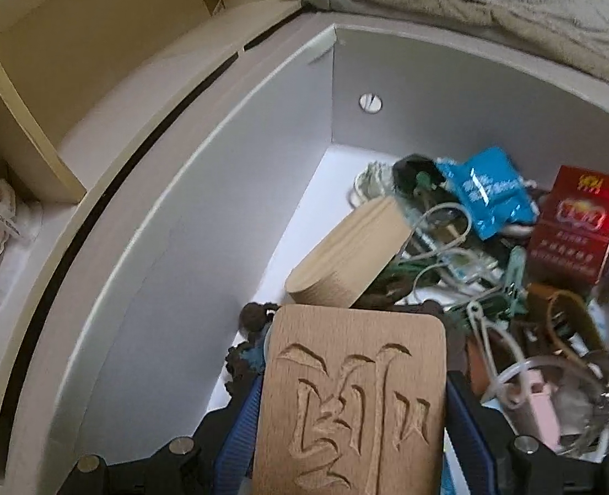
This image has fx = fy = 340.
At what distance from the camera does the spot at [464, 413] appear? About 8 centimeters
At what distance from the camera does the square wooden coaster at [351, 411] appear? About 10 centimeters
At what distance from the camera does the spot at [269, 7] appear? About 62 centimeters
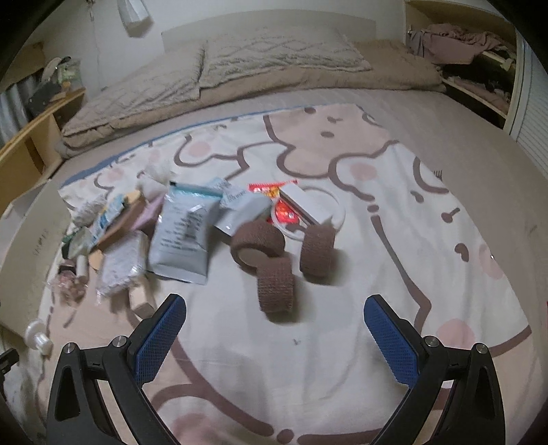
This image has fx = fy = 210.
At what distance from the camera does the spot at [453, 245] appear? About 17 centimeters
At what distance from the camera does the small white carton at [305, 204] appear? About 21 centimeters
At what distance from the camera does the spot at [410, 190] appear? About 23 centimeters
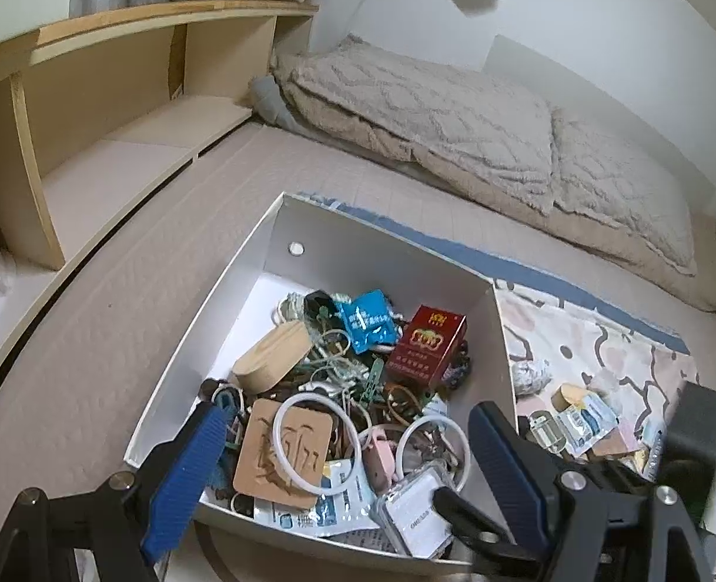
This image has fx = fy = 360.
At what distance from the camera does the red carton at [427, 346] appear? About 36 centimeters
At what distance from the camera does the blue packet at [368, 320] appear? About 37 centimeters
At what distance from the camera does the spot at [297, 124] appear? About 76 centimeters
